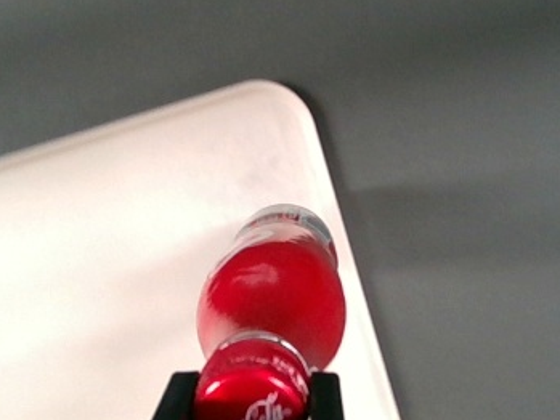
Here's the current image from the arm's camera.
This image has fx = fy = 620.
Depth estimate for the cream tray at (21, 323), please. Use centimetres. 41.7 cm
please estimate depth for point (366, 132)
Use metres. 0.375 m
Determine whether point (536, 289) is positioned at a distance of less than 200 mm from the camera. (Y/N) N
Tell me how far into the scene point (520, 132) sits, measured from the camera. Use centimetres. 36.6 cm
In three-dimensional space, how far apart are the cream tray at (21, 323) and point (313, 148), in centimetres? 22.9 cm
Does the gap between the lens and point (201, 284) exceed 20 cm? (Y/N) Y
